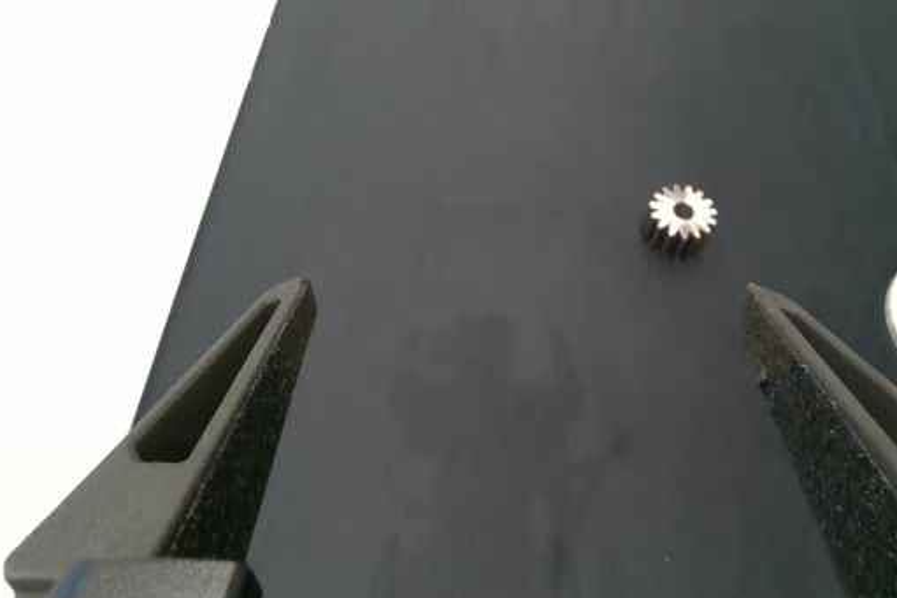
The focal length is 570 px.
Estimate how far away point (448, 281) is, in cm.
43.3
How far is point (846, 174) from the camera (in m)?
0.489
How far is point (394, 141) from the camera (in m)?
0.496
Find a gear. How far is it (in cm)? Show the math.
Position in the image: (680, 221)
Endpoints: (663, 252), (694, 189)
Span in the image = √((694 - 663)² + (252 - 189)²) = 70 px
Actual span ≈ 5.4 cm
Depth = focal length · actual span / span in the image = 570 · 5.4 / 70 = 44.0 cm
